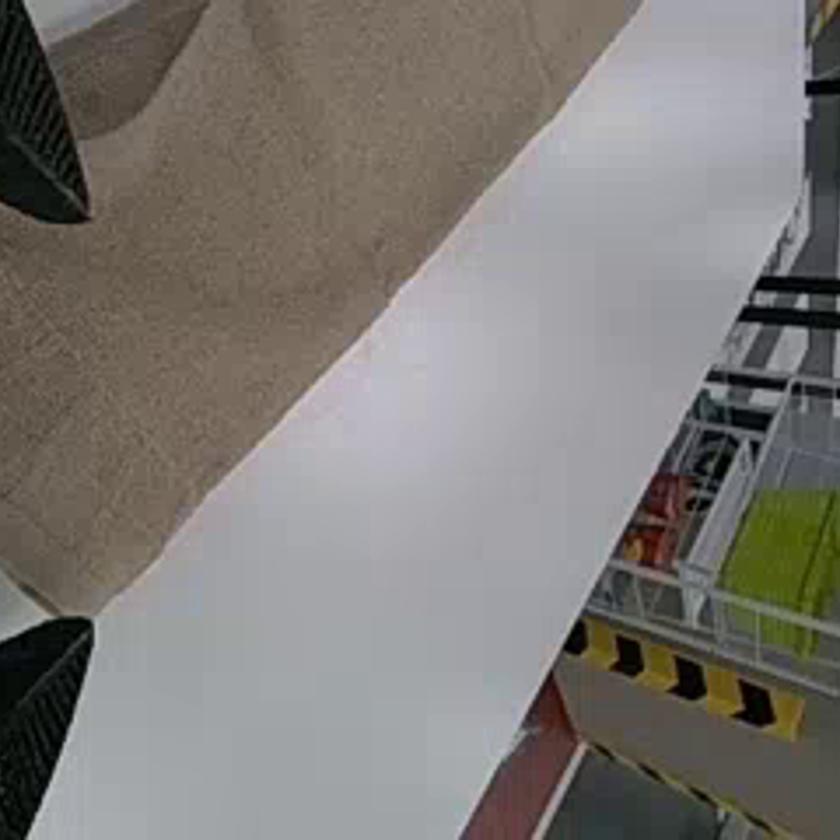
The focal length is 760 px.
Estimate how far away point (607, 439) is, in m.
0.663
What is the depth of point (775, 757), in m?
2.237
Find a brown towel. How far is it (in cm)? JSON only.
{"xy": [61, 365], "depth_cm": 25.5}
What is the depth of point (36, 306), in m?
0.247
